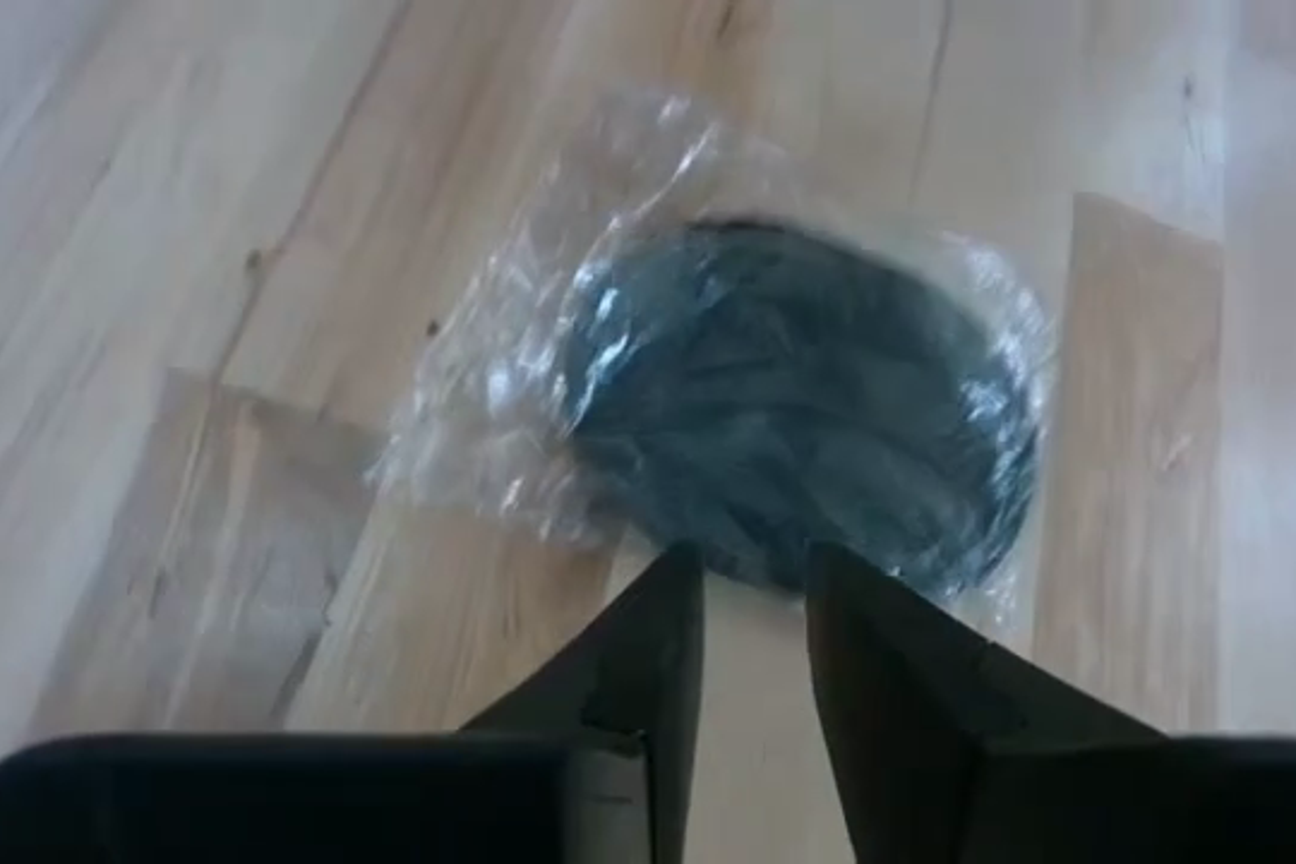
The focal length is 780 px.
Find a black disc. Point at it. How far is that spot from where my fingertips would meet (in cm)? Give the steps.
Where the fingertips would meet: at (765, 574), depth ≈ 11.0 cm
Black disc: at (798, 404), depth ≈ 15.2 cm
Ahead = object depth - fingertip depth = 15.2 - 11.0 = 4.2 cm
Right of the fingertips ≈ 1.0 cm
Down from the fingertips ≈ -2.6 cm
Distance = √(ahead² + right² + down²) = √(4.2² + 1.0² + (-2.6)²) = 5.0 cm
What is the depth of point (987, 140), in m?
0.195
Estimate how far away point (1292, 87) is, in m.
0.232
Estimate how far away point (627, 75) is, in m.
0.173
